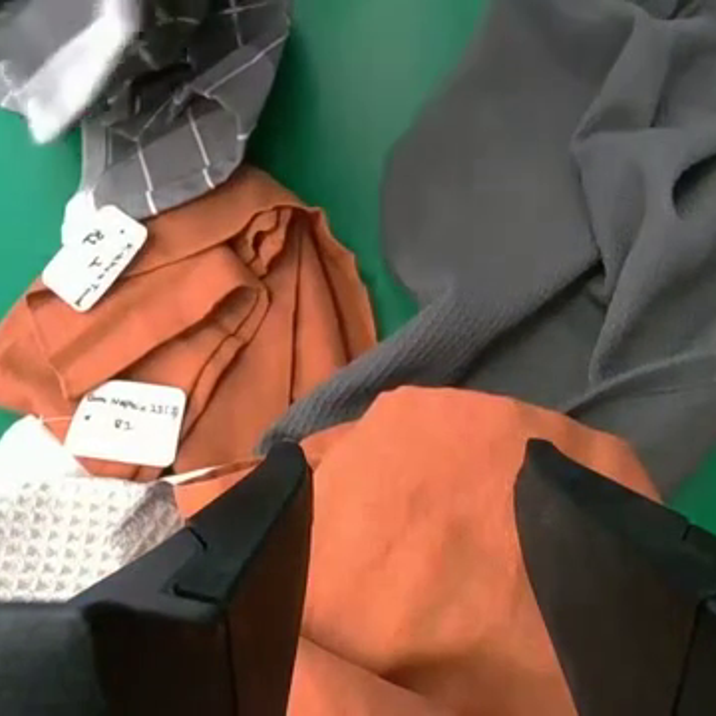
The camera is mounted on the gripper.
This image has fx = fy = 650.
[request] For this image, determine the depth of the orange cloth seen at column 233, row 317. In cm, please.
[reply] about 29.6 centimetres
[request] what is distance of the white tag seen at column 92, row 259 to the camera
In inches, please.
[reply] about 12.2 inches
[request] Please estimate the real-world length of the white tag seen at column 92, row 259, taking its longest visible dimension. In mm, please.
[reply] about 50 millimetres
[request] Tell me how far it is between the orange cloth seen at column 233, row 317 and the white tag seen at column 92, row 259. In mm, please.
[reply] about 77 millimetres
